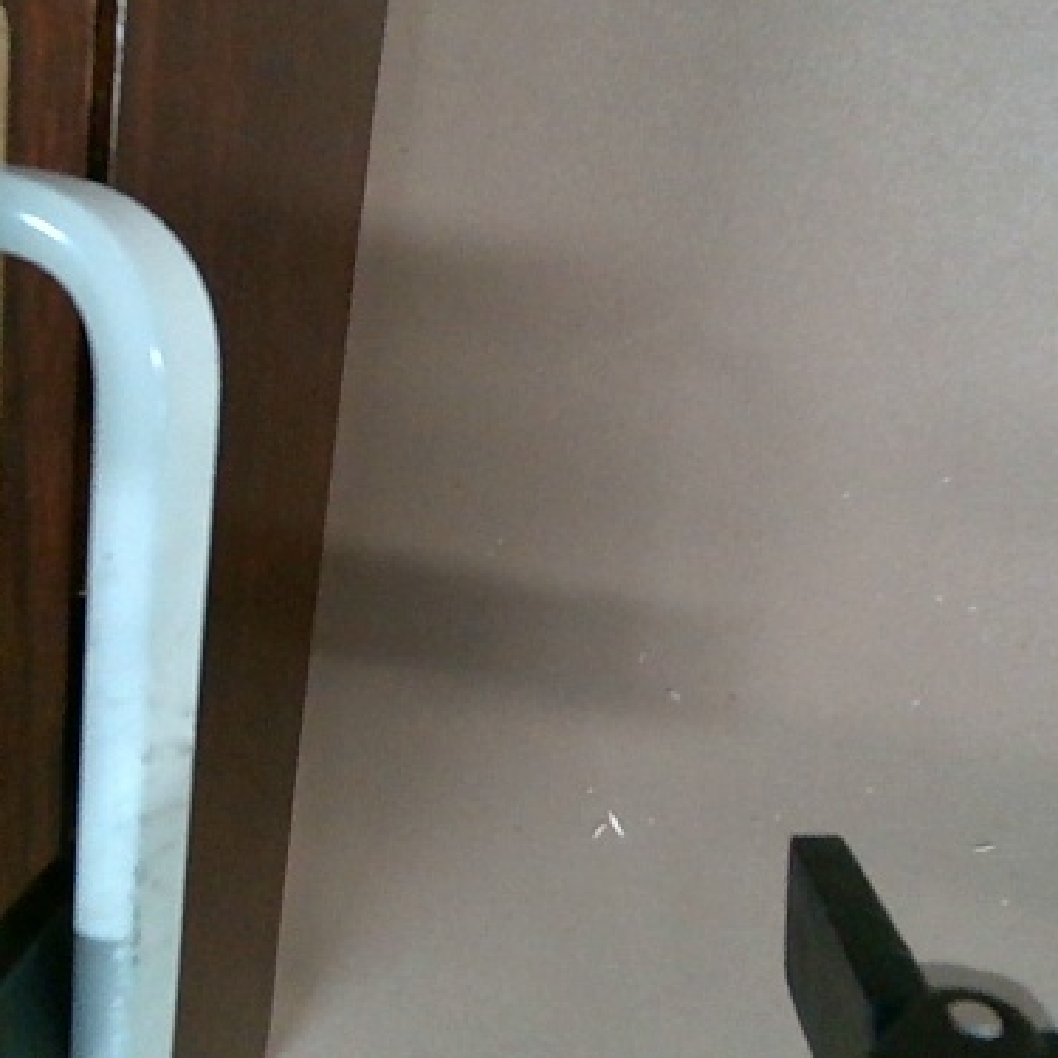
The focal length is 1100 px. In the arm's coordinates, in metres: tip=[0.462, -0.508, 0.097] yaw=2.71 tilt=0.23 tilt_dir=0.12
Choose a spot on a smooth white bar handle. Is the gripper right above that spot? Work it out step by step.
Smooth white bar handle: at (134, 283)
Spot straight below the gripper: (576, 640)
Error right in the image ≈ -0.015 m
Error up in the image ≈ 0.092 m
Image right, in the arm's axes = (cos(yaw), sin(yaw)) = (cos(2.71), sin(2.71)) = (-0.908, 0.418)
Image up, in the arm's axes = (-sin(yaw), cos(yaw)) = (-0.418, -0.908)
Move = error right × image right + error up × image up = -0.015 × (-0.908, 0.418) + 0.092 × (-0.418, -0.908) = (-0.025, -0.090) m
New position = tip + move = (0.462, -0.508) + (-0.025, -0.090) = (0.437, -0.598) m
Distance to move = √((-0.025)² + (-0.090)²) = 0.093 m
Lined up (within 0.02 m)? 0.093 ≥ 0.02, so no
